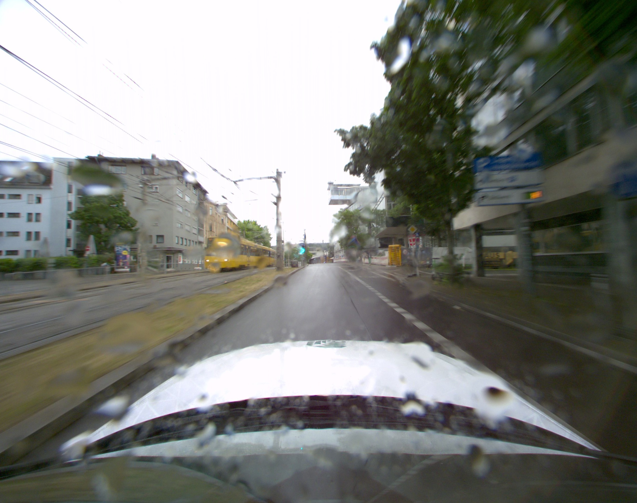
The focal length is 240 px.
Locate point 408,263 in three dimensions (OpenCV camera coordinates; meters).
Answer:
(8.96, 1.43, 25.04)

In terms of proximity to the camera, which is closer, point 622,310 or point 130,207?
point 622,310

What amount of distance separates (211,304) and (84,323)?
8.49ft

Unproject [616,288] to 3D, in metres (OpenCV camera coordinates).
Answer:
(8.26, 1.07, 6.71)

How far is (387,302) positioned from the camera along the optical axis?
296 inches

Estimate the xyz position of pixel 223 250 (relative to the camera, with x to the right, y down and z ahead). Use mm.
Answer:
(-9765, 52, 23304)

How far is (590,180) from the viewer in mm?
7107

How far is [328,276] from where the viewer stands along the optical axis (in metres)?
16.6

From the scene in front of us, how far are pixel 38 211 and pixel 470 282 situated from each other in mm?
54231

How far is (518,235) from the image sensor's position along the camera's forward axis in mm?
10331

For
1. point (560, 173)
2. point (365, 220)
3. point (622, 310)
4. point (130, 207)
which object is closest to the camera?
point (622, 310)

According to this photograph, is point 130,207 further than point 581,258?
Yes

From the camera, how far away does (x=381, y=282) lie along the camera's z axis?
41.8ft

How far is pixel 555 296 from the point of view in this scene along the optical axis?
6.83 meters

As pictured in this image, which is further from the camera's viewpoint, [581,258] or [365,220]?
[365,220]

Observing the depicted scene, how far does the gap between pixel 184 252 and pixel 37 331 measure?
4190cm

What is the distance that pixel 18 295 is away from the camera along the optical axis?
30.9 ft

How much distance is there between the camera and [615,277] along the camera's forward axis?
6769mm

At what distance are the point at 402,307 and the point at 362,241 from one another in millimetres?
42951

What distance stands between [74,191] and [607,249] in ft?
178

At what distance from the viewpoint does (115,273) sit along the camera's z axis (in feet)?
92.7

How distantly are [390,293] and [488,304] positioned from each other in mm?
3194

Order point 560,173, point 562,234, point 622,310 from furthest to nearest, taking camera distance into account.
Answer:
point 562,234 → point 560,173 → point 622,310
